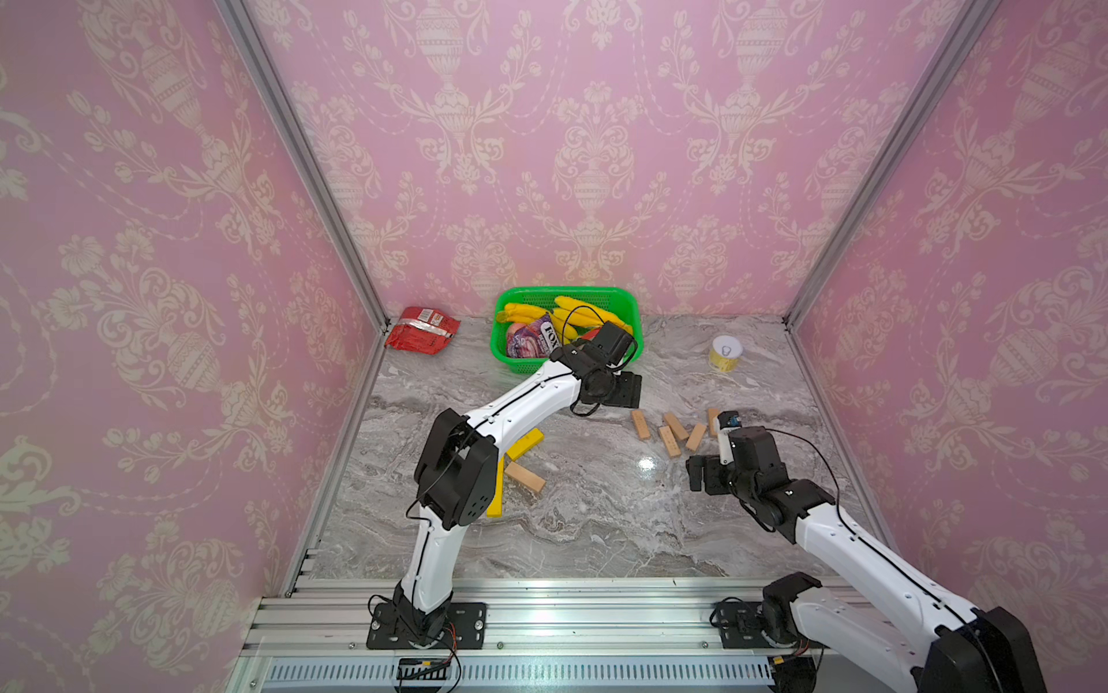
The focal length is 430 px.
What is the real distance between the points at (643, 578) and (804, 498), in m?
0.359
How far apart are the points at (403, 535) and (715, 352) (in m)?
0.831
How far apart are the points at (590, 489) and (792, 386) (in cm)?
59.1
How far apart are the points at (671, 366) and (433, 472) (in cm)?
75.1
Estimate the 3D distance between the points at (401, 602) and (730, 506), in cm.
64.2
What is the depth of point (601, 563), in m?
0.824
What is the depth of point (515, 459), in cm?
95.3
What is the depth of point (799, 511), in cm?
57.3
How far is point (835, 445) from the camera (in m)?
0.999
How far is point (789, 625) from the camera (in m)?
0.650
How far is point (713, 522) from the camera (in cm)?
87.2
